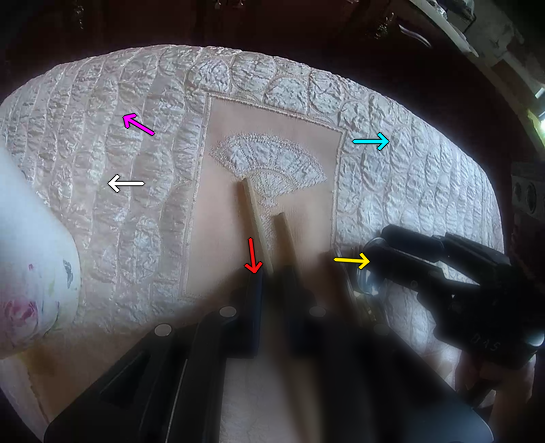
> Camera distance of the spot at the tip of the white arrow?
~0.11 m
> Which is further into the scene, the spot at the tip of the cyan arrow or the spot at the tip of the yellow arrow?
The spot at the tip of the cyan arrow
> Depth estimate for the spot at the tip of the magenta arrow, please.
~0.11 m
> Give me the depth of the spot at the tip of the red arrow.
~0.11 m
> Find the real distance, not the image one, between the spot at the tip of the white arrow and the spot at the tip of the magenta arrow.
~0.05 m
